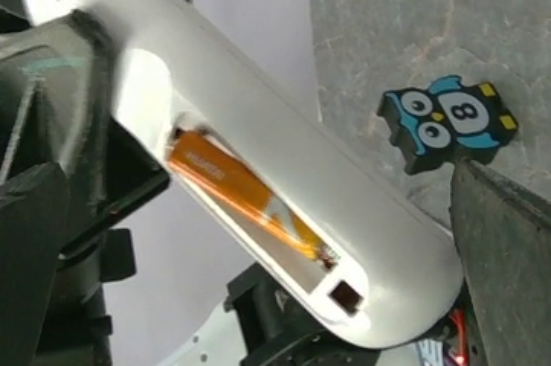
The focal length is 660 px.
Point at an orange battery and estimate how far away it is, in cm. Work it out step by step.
Pixel: (200, 160)
Edge pixels: (173, 143), (321, 239)
Size in pixels = √((321 − 173)² + (239 − 143)²) = 176 px
True size ≈ 4.2 cm
Depth = focal length × true size / size in pixels = 660 × 4.2 / 176 = 15.8 cm
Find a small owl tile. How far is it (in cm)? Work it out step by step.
Pixel: (452, 122)
Edge pixels: (389, 140), (506, 110)
Size in pixels = √((506 − 389)² + (140 − 110)²) = 121 px
True size ≈ 7.0 cm
Depth = focal length × true size / size in pixels = 660 × 7.0 / 121 = 38.2 cm
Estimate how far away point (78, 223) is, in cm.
20.8
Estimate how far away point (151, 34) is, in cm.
16.1
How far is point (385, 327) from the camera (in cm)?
14.4
